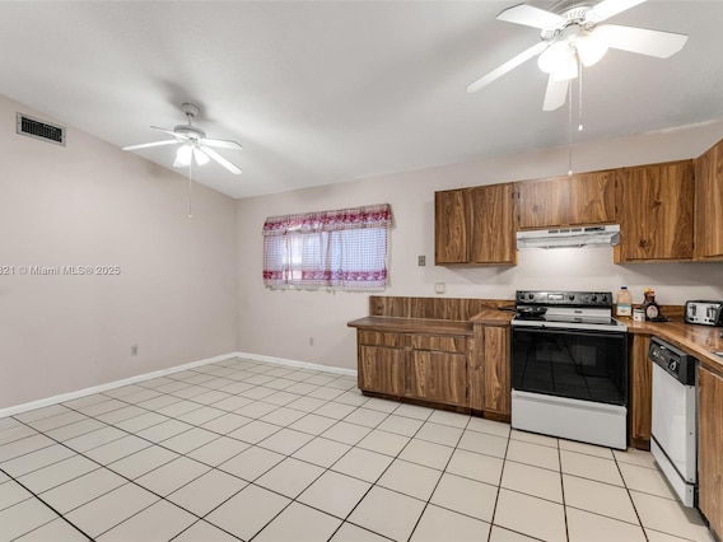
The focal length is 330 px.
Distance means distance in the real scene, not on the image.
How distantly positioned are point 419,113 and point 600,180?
1.66 metres

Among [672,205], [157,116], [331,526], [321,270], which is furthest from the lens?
[321,270]

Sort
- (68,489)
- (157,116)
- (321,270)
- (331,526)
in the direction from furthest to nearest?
(321,270), (157,116), (68,489), (331,526)

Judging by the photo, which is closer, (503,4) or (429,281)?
(503,4)

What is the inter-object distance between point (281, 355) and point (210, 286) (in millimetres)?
1532

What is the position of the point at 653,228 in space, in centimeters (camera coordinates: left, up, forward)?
(-239, 35, 266)

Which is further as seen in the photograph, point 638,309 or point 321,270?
point 321,270

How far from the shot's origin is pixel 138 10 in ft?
6.95

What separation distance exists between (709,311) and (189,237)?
568 centimetres

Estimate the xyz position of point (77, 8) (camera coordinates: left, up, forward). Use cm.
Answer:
(186, 172, 216)

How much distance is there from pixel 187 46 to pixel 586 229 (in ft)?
11.2

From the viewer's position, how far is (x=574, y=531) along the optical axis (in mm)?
1691

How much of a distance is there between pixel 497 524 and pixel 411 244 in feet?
9.19

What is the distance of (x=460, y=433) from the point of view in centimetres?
276

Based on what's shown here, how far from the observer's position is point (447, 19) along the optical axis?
192 centimetres

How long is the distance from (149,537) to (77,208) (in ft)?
11.7

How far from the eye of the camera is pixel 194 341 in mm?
4822

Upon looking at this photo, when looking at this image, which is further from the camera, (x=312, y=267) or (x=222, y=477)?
(x=312, y=267)

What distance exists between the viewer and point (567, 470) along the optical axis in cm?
221

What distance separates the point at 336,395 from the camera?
12.1 feet

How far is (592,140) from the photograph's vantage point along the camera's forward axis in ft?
10.1

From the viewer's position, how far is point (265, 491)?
2.06 metres

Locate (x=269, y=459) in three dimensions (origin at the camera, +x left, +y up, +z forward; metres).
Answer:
(0.68, -1.39, 2.41)
